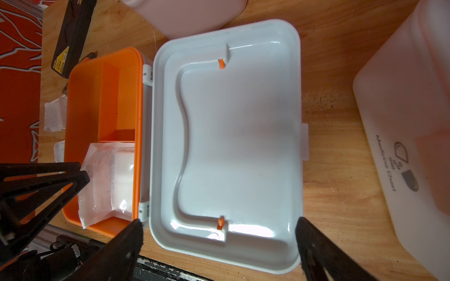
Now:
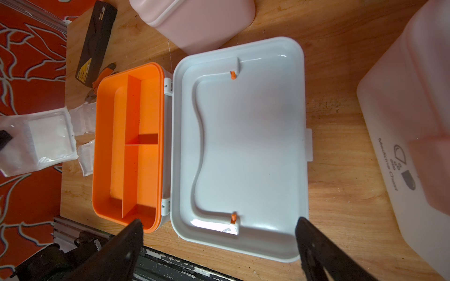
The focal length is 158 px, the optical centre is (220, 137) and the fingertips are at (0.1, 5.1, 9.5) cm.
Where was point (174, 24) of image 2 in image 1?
[157, 5]
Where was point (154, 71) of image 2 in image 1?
[132, 57]
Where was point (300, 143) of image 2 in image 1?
[295, 139]
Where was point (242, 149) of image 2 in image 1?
[231, 147]
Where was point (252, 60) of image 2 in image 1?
[242, 47]
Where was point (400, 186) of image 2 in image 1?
[398, 186]
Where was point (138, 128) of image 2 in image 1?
[116, 123]
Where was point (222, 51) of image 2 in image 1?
[209, 35]
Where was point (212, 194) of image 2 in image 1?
[198, 195]
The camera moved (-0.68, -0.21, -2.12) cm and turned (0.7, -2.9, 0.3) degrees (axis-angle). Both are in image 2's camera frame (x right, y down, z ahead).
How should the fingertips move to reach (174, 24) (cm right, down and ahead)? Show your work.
Match in image 1: (157, 5)
Lens distortion: small
Corrected for the turn = (157, 5) rotated by (-0.7, 2.9, -0.3) degrees = (166, 11)
Shift in y = 11 − 24 = -13 px
Pixels from centre = 11 − 137 = -126 px
Depth = (focal length × move down − pixels from centre × move ahead) / shift = (158 × (-0.21) − (-126) × (-2.12)) / (-13) = (-33.18 − 267.12) / (-13) = -300.3 / (-13) = 23.1 cm
Right of the camera ≈ -6.7 cm
Down from the camera ≈ -15.5 cm
Offset = (right, down, depth) − fingertips = (-6.7, -15.5, 23.1) − (0.1, 5.1, 9.5) = (-6.8, -20.6, 13.6) cm
Between the fingers? no
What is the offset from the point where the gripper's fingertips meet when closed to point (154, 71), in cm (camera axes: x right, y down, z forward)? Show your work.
Match in image 1: (132, 57)
Lens distortion: small
Corrected for the turn = (132, 57) rotated by (-0.7, 2.9, -0.3) degrees = (142, 62)
Shift in x = 142 − 154 = -12 px
Pixels from centre = 142 − 220 = -78 px
Depth = (focal length × move right − pixels from centre × move ahead) / shift = (158 × (-0.68) − (-78) × (-2.12)) / (-12) = (-107.44 − 165.36) / (-12) = -272.8 / (-12) = 22.7 cm
Right of the camera ≈ -9.4 cm
Down from the camera ≈ -8.9 cm
Offset = (right, down, depth) − fingertips = (-9.4, -8.9, 22.7) − (0.1, 5.1, 9.5) = (-9.5, -14.0, 13.2) cm
Between the fingers? no
